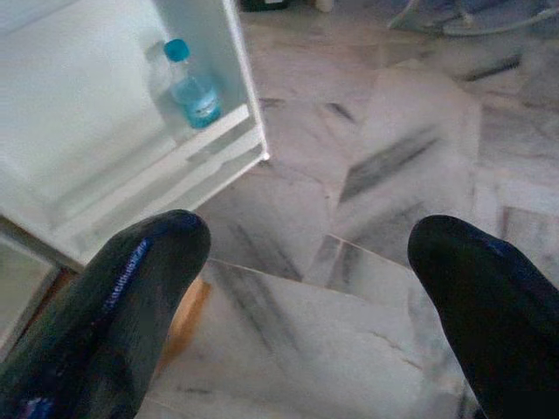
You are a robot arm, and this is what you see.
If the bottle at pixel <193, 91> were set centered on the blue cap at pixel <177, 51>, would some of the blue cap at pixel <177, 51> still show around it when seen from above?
no
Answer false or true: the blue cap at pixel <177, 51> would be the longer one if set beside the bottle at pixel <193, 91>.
false
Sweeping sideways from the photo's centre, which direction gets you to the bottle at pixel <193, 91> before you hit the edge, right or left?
left
